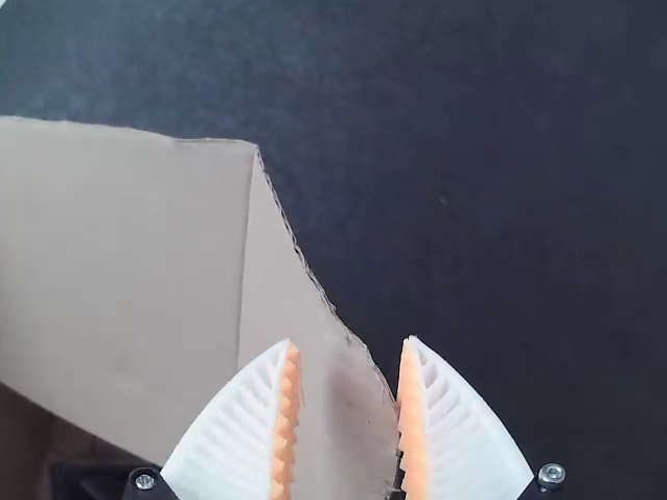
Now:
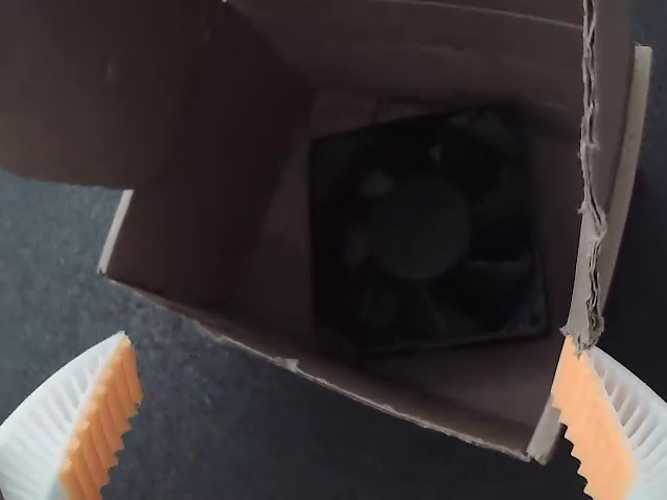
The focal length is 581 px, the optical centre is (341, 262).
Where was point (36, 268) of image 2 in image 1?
out of view
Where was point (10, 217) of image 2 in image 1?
out of view
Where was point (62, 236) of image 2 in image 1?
out of view
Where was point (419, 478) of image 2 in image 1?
out of view
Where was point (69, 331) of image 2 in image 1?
out of view
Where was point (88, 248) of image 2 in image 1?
out of view
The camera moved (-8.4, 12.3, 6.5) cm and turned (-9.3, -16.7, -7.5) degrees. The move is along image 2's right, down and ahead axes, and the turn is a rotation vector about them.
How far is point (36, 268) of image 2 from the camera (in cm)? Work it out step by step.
Same point in image 1: out of view, so can't triangulate
Estimated depth ≈ 37.0 cm
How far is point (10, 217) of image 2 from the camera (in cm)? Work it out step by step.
Same point in image 1: out of view, so can't triangulate
Estimated depth ≈ 40.4 cm
